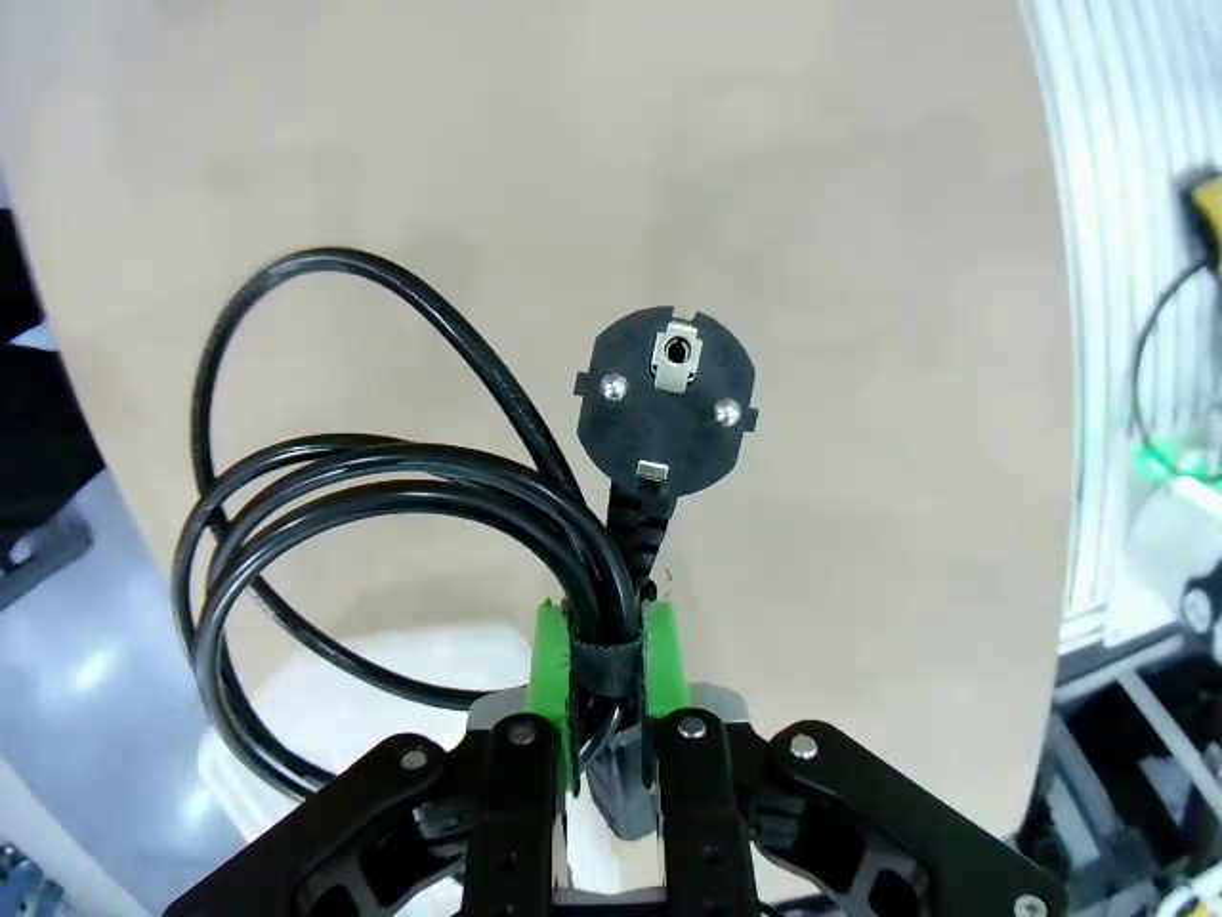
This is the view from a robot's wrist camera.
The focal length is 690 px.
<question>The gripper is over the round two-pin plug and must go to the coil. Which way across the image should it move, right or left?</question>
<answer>Left.</answer>
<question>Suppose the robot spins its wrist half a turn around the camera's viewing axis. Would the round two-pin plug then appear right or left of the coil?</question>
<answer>Left.</answer>
